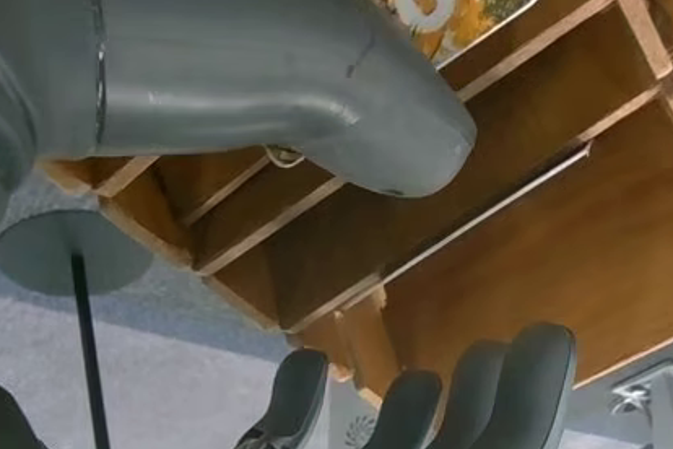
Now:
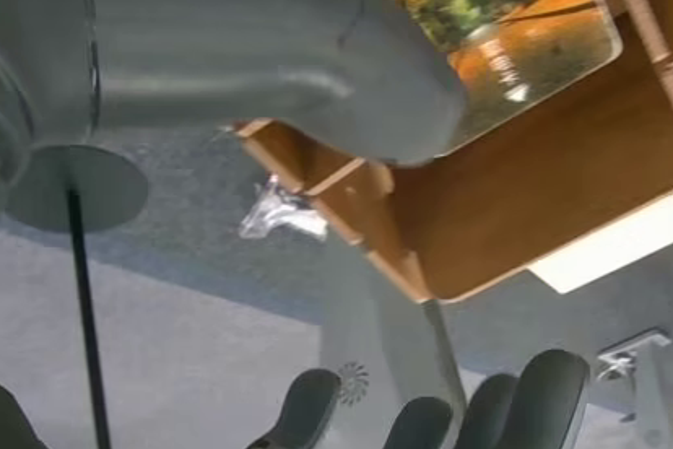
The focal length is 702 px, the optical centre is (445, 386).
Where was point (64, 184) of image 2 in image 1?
[68, 248]
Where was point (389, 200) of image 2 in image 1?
[386, 324]
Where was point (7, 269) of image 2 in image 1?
[14, 334]
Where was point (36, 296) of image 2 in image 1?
[43, 359]
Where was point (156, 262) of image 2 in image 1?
[163, 320]
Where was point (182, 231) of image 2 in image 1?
[188, 288]
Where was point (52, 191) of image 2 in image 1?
[57, 255]
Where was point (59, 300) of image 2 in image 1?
[66, 361]
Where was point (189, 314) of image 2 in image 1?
[197, 369]
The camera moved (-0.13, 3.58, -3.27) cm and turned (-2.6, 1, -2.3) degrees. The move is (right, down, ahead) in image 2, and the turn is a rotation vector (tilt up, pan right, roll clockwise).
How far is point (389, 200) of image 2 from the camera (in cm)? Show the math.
Same point in image 1: (386, 324)
Lens distortion: small
Corrected for the turn = (386, 324) rotated by (2.6, -1, 2.3) degrees = (377, 289)
Parallax in y = 289 - 200 = 89 px
Pixels from centre = 289 - 386 = -97 px
Depth = (focal length × move down - pixels from centre × move ahead) / parallax = (702 × 3.58 - (-97) × (-3.27)) / 89 = (2513.16 - 317.19) / 89 = 2195.97 / 89 = 24.7 cm
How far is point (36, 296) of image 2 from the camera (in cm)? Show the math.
Same point in image 1: (43, 359)
Lens distortion: small
Corrected for the turn = (43, 359) rotated by (2.6, -1, 2.3) degrees = (27, 310)
Parallax in y = 310 - 296 = 14 px
Pixels from centre = 310 - 386 = -76 px
Depth = (focal length × move down - pixels from centre × move ahead) / parallax = (702 × 3.58 - (-76) × (-3.27)) / 14 = (2513.16 - 248.52) / 14 = 2264.64 / 14 = 161.8 cm
